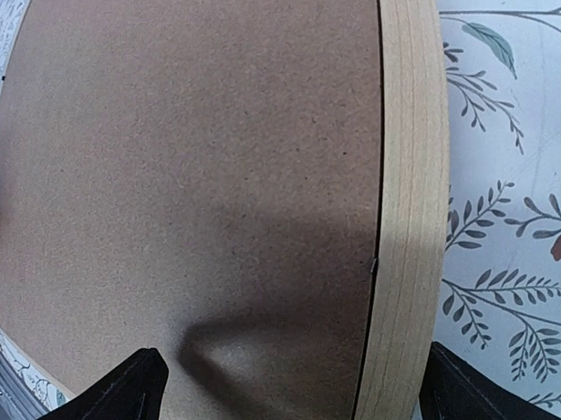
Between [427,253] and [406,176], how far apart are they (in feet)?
0.075

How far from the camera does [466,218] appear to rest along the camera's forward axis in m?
0.091

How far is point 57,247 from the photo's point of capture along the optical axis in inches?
5.44

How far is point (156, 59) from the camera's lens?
0.116 metres

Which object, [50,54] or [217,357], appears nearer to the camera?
[217,357]

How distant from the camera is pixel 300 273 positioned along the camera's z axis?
93 millimetres

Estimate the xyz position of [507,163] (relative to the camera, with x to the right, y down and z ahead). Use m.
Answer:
(0.077, -0.016, 0.086)

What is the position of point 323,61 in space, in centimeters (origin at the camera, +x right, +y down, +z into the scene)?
(1.4, -4.9, 9.4)

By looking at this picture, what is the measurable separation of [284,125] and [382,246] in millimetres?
48

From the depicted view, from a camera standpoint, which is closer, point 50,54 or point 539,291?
point 539,291

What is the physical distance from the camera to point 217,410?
103 mm

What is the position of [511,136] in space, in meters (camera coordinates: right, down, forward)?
(0.080, -0.026, 0.085)

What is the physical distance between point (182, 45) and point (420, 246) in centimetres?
11.6

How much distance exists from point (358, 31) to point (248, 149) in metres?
0.055

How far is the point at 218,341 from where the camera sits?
0.102m

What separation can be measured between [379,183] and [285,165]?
2.9cm

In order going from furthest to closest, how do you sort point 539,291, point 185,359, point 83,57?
point 83,57 > point 185,359 > point 539,291

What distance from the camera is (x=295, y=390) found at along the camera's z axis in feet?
0.309

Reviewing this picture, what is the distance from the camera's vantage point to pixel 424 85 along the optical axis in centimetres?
8.3

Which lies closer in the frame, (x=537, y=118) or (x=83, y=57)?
(x=537, y=118)

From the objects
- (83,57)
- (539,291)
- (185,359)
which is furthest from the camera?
(83,57)

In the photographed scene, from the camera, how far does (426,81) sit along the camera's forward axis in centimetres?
8.2

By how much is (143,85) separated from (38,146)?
96 millimetres
